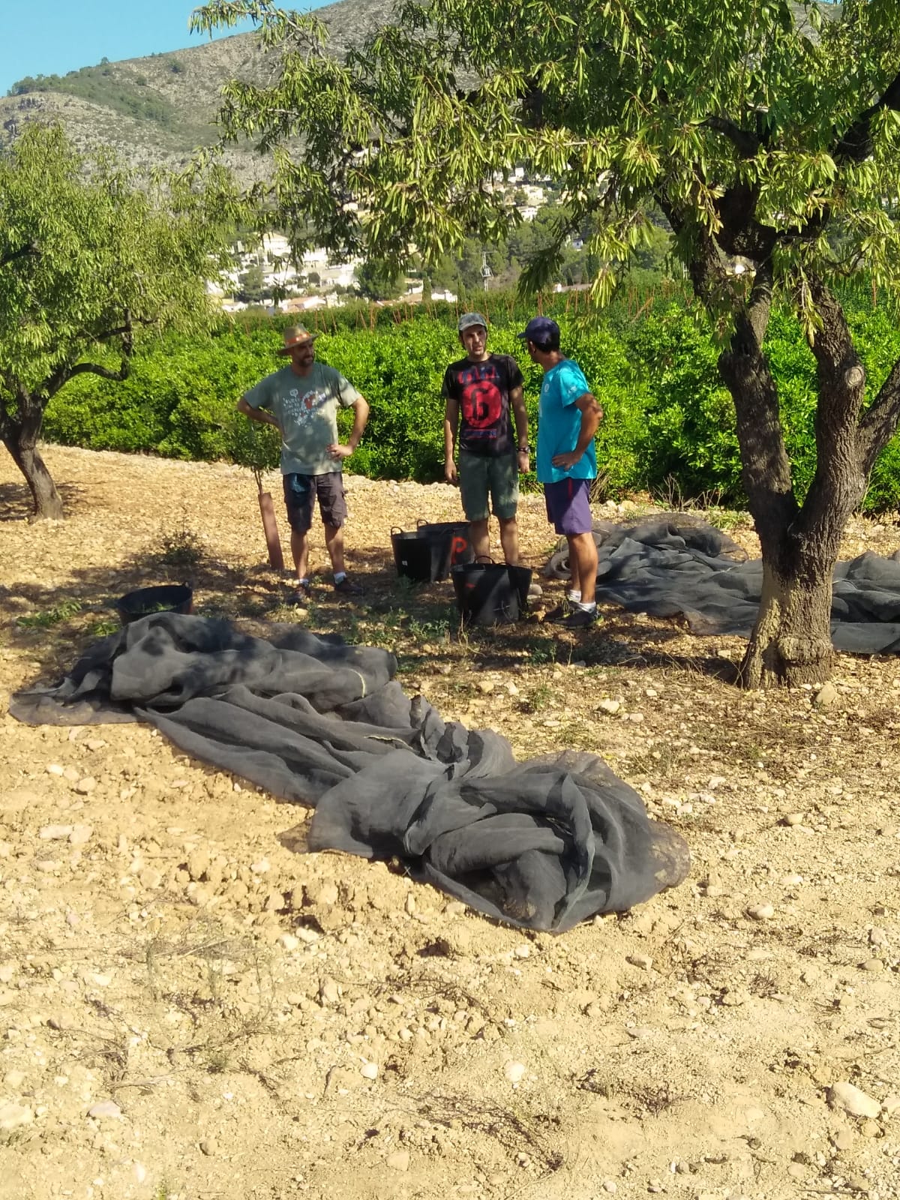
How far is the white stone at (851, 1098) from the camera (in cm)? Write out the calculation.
Opposite edges: (828, 1089), (880, 1114)
Real size ≈ 14.5 cm
Apparent size = √((880 - 828)² + (1114 - 1089)²) = 58 px
Focal length ≈ 1170 px
Distance from the camera = focal length × real size / apparent size = 1170 × 14.5 / 58 = 292.5 cm
